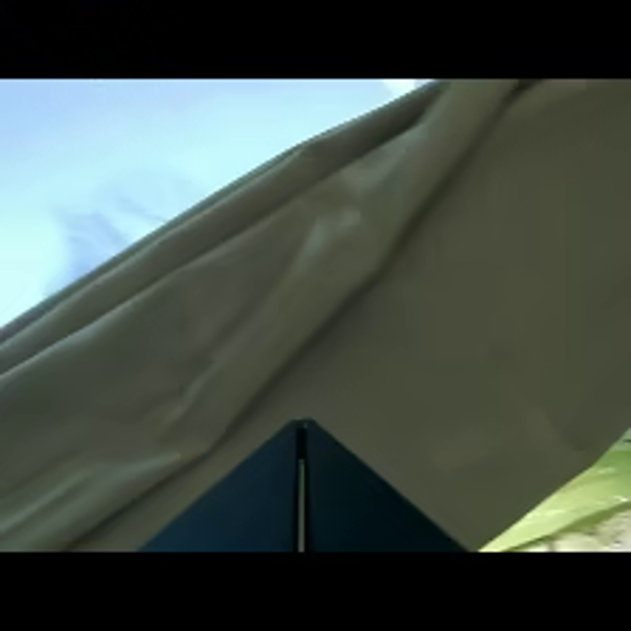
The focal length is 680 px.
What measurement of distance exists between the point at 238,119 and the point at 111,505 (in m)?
0.257

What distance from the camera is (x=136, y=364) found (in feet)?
1.174

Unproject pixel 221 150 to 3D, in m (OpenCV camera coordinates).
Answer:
(-0.047, -0.114, 0.436)

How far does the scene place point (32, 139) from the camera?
42.0cm

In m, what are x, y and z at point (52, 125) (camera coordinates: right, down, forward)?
(-0.153, -0.127, 0.426)

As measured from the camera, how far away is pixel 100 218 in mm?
408

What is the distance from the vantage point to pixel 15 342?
369mm

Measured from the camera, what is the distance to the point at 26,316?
37.7cm

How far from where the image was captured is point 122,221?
409 millimetres

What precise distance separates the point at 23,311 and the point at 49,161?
9.9 cm

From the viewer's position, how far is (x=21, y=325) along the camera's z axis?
1.231 feet

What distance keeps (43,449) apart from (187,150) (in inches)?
8.06

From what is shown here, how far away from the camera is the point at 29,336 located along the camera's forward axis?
36.8 cm

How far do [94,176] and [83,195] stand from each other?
15 millimetres

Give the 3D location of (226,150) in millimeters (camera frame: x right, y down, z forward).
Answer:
(-44, -114, 436)

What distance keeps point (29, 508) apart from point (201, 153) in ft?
0.772

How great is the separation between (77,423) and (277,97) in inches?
9.92

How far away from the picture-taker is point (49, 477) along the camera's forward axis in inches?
13.33
